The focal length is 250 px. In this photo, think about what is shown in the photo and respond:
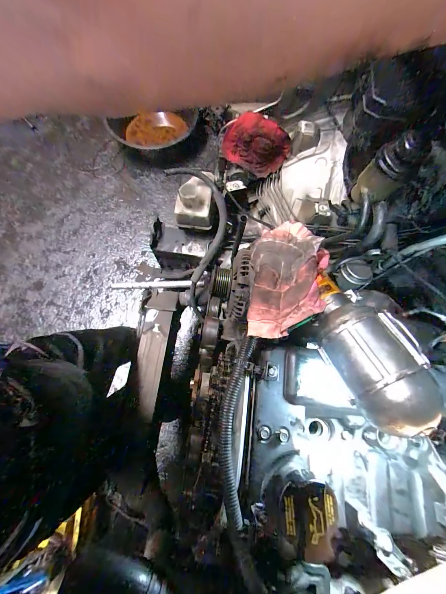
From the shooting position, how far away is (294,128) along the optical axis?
2.285 feet

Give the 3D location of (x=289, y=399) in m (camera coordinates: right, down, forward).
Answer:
(0.083, 0.126, 0.309)

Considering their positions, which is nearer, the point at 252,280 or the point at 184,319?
the point at 252,280

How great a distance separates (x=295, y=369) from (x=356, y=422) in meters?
0.117

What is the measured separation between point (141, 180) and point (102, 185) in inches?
10.17

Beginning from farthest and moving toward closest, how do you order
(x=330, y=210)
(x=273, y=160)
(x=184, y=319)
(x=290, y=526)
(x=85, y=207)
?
(x=85, y=207) → (x=184, y=319) → (x=273, y=160) → (x=330, y=210) → (x=290, y=526)

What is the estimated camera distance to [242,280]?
15.83 inches

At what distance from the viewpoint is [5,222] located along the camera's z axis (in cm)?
158.9

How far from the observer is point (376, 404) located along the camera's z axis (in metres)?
0.238

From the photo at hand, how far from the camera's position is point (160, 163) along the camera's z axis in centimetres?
168.8

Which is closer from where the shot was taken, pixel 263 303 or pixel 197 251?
pixel 263 303

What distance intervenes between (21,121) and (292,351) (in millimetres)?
2334

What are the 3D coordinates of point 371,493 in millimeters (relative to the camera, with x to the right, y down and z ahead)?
(185, 242, 306)

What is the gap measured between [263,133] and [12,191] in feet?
5.753

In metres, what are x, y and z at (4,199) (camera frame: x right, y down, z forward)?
(-1.378, -0.624, 1.617)

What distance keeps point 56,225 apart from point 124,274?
56.1cm

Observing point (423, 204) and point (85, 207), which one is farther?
point (85, 207)

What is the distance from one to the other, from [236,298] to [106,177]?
1.738 metres

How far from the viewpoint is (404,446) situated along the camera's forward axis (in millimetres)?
348

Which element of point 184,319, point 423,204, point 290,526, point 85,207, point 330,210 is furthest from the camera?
point 85,207

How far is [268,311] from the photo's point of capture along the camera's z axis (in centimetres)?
29.7

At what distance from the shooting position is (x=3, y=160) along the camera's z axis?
165.8cm

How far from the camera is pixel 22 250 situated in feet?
5.113
